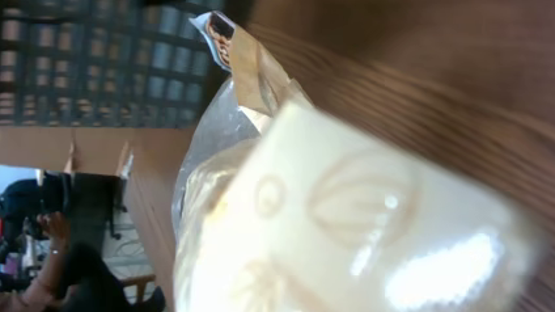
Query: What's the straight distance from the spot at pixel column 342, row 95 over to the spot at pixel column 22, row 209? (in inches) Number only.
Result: 137.1
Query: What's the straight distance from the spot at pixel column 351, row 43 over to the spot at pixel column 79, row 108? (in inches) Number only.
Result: 10.8
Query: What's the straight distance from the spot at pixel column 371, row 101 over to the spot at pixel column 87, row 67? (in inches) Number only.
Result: 10.8
